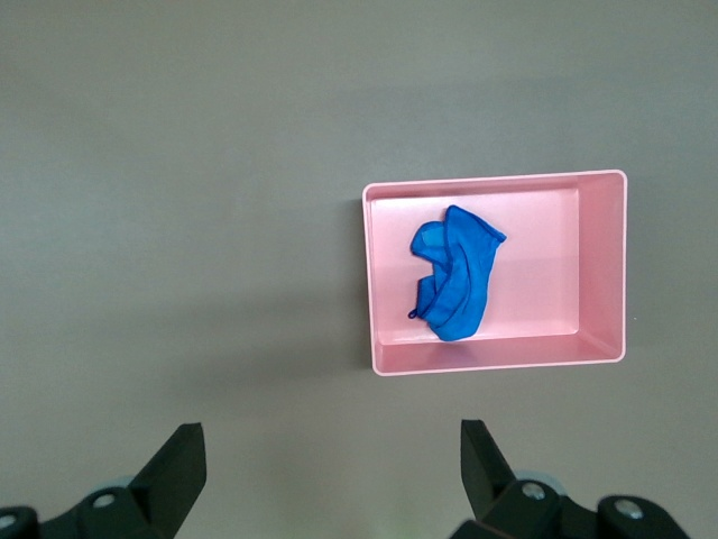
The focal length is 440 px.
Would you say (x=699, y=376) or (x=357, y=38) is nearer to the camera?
(x=357, y=38)

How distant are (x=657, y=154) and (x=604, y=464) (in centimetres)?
47.1

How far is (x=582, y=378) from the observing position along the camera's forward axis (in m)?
0.652

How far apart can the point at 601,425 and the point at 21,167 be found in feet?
3.097

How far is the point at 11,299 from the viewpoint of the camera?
647 millimetres

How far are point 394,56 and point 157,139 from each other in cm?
35.4

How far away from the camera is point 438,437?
665 millimetres

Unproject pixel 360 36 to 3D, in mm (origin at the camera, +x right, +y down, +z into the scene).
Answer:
(-1, -324, 595)

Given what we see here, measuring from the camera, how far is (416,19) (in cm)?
59.1

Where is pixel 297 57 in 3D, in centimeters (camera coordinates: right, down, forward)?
(-8.9, -29.6, 60.0)

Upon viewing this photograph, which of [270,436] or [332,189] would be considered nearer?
[332,189]

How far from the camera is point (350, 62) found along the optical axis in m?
0.600

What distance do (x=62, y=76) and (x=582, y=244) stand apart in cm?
77.6

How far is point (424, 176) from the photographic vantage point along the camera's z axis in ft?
2.032

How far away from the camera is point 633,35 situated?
23.24 inches

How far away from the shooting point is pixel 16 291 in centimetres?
64.5
